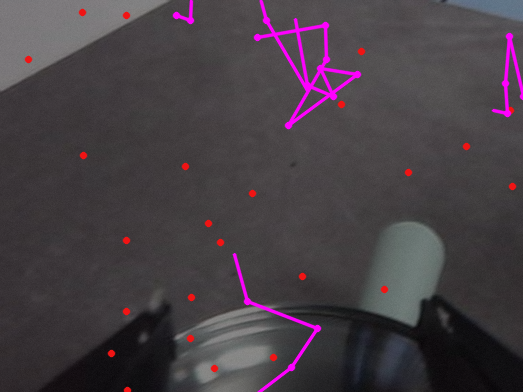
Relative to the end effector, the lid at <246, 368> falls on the left.
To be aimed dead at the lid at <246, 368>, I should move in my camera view down.
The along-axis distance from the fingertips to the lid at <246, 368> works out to 80 mm.
